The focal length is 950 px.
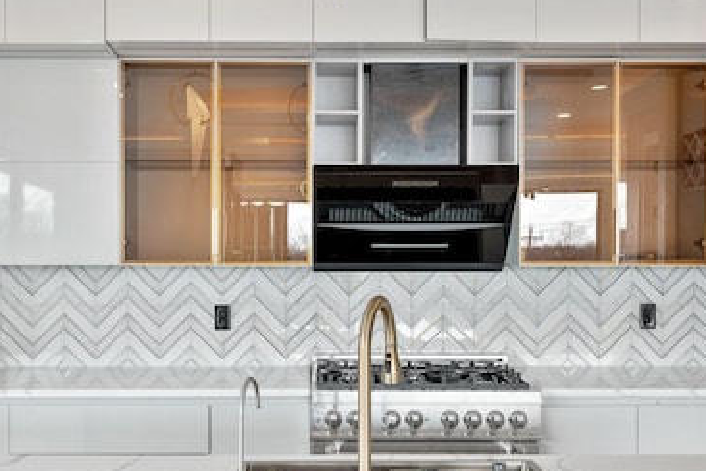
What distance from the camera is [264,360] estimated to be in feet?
12.5

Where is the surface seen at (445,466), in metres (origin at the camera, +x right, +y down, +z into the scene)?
(0.17, 0.43, 1.75)

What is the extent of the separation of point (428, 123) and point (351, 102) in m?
0.35

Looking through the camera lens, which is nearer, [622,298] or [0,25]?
[0,25]

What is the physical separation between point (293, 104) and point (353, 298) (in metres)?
0.82

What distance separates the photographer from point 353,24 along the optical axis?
11.0 feet

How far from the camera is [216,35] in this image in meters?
3.34

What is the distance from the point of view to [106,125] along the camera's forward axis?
3.46 metres

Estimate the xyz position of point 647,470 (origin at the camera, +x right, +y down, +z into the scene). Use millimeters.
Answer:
(576, 460, 1848)

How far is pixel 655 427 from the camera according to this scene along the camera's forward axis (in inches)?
128

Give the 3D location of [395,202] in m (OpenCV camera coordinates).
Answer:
(0.16, -0.12, 3.52)

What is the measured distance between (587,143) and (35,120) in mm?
2033

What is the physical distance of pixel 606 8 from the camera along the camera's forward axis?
3407 mm

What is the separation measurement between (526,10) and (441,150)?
0.57 metres

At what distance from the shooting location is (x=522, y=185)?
3533mm

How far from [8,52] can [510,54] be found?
5.98 feet

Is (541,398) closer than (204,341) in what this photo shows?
Yes

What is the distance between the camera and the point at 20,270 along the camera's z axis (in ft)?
12.4

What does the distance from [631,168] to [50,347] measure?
238cm

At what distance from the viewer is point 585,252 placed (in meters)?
3.54
